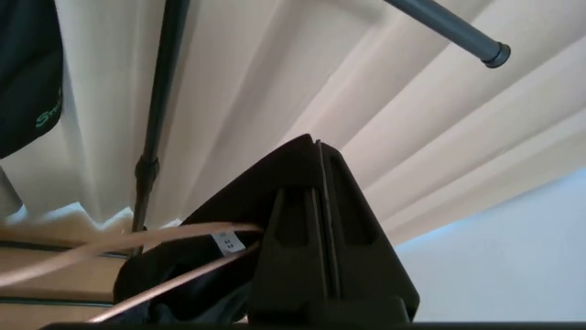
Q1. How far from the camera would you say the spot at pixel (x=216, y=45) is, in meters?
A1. around 0.555 m

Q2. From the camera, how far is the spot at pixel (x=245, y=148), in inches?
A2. around 31.1 in

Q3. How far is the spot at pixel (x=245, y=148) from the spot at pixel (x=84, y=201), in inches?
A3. around 25.6 in

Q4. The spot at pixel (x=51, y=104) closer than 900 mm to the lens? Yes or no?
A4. yes

